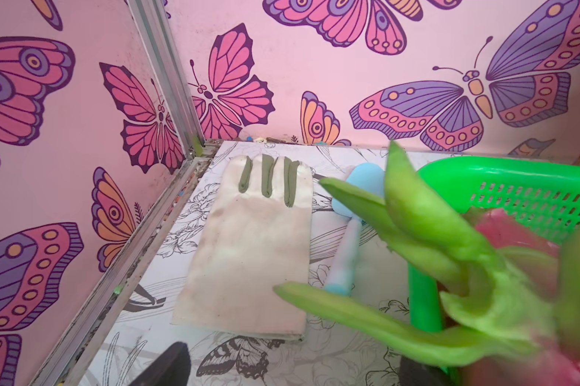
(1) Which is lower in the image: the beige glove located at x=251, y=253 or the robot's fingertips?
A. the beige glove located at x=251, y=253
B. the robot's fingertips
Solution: B
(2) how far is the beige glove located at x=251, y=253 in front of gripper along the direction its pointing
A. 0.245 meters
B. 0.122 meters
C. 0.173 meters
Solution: C
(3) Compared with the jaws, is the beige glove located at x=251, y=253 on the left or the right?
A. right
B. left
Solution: B
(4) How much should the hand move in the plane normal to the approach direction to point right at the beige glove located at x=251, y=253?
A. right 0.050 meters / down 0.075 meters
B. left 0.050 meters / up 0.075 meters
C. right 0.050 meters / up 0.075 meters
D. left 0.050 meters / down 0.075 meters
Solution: D
